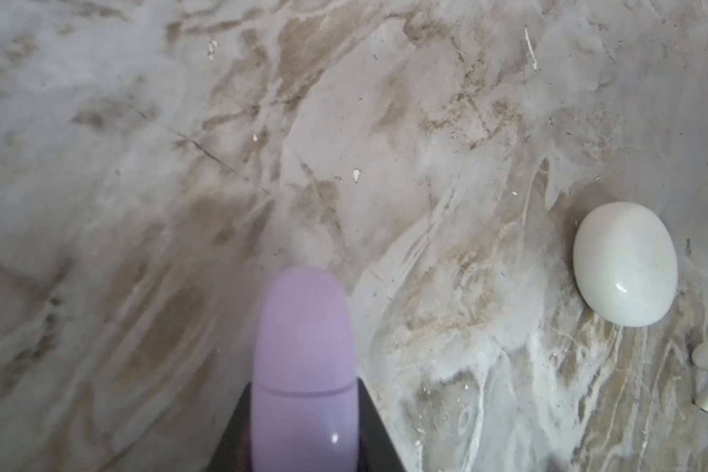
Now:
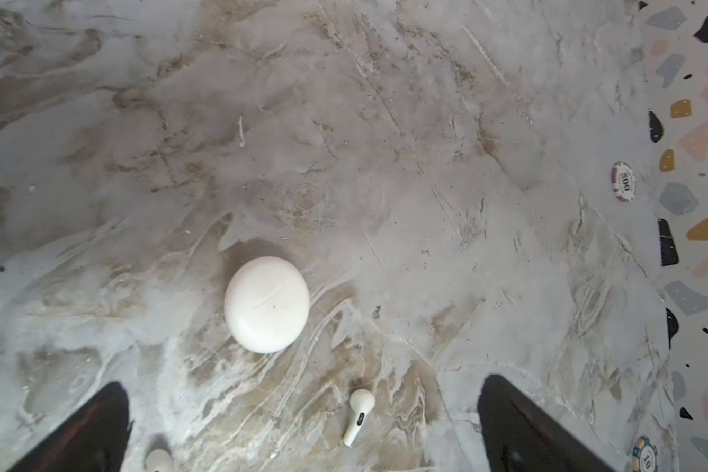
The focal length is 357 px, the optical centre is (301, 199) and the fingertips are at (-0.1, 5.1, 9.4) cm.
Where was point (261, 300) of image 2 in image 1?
[644, 260]
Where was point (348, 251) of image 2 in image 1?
[651, 179]
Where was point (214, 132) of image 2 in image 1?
[507, 55]
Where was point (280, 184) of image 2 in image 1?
[579, 110]
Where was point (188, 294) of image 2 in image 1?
[533, 273]
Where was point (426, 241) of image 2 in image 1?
out of view
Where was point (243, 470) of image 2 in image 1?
[625, 470]
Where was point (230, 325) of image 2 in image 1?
[596, 300]
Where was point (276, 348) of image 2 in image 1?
[659, 315]
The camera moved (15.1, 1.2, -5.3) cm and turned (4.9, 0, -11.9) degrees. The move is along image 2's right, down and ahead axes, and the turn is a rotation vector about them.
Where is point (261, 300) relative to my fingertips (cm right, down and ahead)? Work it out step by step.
Match in image 1: (644, 260)
Lens distortion: small
Corrected for the turn = (644, 260) rotated by (-4.9, 0, 11.9) degrees = (630, 364)
Disparity in x = 630 - 261 = 369 px
Pixels from centre = 630 - 301 = 329 px
Depth = (focal length * move right - pixels from centre * move ahead) / disparity = (357 * 15.1 - 329 * (-5.3)) / 369 = (5390.7 - (-1743.7)) / 369 = 7134.4 / 369 = 19.3 cm
Right of the camera: about -2.1 cm
Down from the camera: about 5.0 cm
From the fingertips = (right, down, depth) - fingertips = (-2.1, 5.0, 19.3) - (-0.1, 5.1, 9.4) = (-2.0, -0.1, 9.9) cm
Between the fingers? no
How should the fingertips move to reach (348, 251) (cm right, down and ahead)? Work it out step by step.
Match in image 1: (651, 179)
Lens distortion: small
Corrected for the turn = (651, 179) rotated by (-4.9, 0, 11.9) degrees = (647, 282)
Disparity in x = 647 - 348 = 299 px
Pixels from centre = 647 - 301 = 346 px
Depth = (focal length * move right - pixels from centre * move ahead) / disparity = (357 * 15.1 - 346 * (-5.3)) / 299 = (5390.7 - (-1833.8)) / 299 = 7224.5 / 299 = 24.2 cm
Right of the camera: about 3.2 cm
Down from the camera: about 3.2 cm
From the fingertips = (right, down, depth) - fingertips = (3.2, 3.2, 24.2) - (-0.1, 5.1, 9.4) = (3.3, -1.9, 14.8) cm
Between the fingers? no
